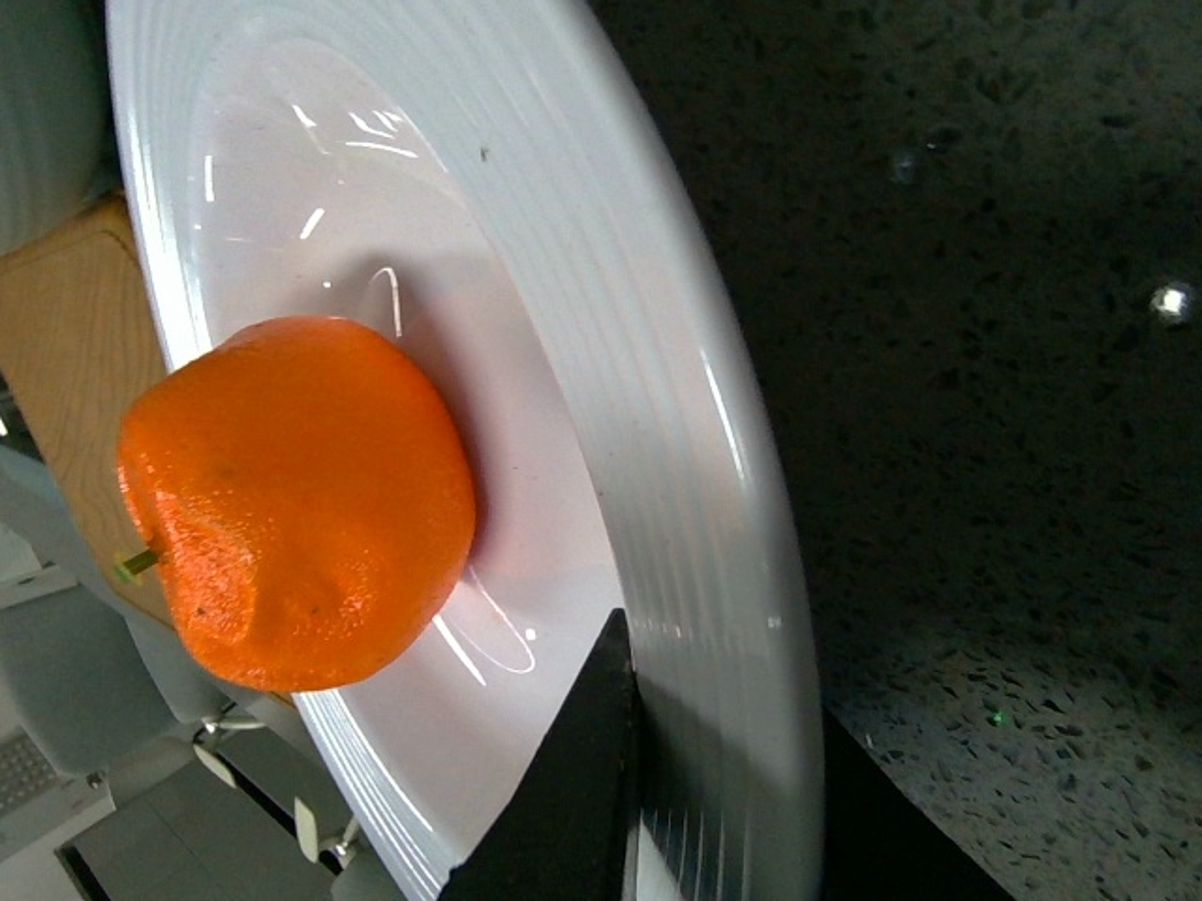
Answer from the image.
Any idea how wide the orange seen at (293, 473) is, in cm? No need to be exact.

6 centimetres

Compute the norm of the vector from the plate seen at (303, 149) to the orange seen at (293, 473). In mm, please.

60 millimetres

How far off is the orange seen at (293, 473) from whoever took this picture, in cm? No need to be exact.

13 centimetres

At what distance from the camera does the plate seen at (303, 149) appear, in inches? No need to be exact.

5 inches

